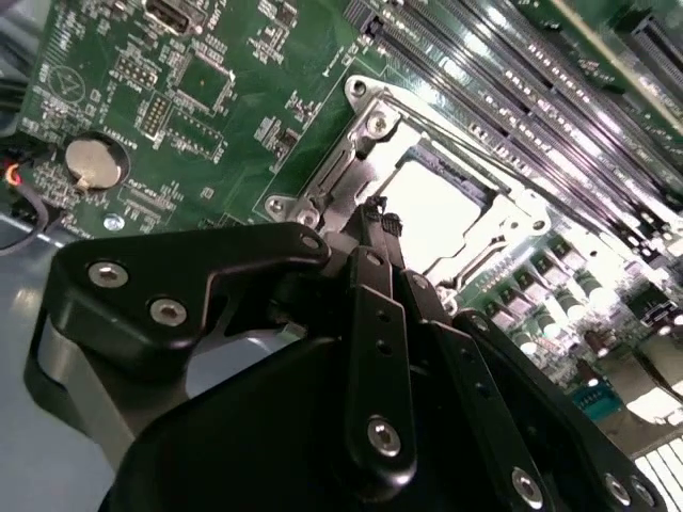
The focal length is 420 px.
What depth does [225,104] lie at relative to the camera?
151mm

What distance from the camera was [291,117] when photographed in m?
0.153

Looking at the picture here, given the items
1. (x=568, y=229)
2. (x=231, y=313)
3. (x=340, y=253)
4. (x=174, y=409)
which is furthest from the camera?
(x=568, y=229)

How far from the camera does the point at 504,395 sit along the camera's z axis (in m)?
0.101

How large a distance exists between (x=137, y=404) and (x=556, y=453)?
8.2 centimetres

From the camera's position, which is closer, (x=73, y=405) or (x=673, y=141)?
(x=73, y=405)

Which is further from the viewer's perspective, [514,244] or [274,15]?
[514,244]

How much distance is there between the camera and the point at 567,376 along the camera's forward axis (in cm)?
22.8

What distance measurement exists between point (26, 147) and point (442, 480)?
0.171 metres

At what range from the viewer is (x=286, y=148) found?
0.523 ft

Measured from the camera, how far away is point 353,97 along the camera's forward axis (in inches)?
5.83

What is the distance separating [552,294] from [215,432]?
182 mm

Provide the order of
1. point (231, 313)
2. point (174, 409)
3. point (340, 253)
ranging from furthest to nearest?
point (340, 253) → point (231, 313) → point (174, 409)

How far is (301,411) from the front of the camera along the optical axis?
70mm

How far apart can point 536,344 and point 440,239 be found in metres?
0.089

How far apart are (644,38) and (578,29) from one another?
20 millimetres

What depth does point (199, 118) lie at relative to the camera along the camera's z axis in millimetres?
154

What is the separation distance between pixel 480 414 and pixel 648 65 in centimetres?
13.7

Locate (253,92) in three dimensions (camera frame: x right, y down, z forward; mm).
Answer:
(-31, -57, 149)

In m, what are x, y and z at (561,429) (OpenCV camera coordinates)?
(0.047, 0.037, 0.088)

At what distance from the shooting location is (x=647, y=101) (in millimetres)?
148

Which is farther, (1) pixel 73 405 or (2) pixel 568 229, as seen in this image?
(2) pixel 568 229

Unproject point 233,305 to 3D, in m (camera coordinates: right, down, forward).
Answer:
(-0.024, 0.012, 0.097)
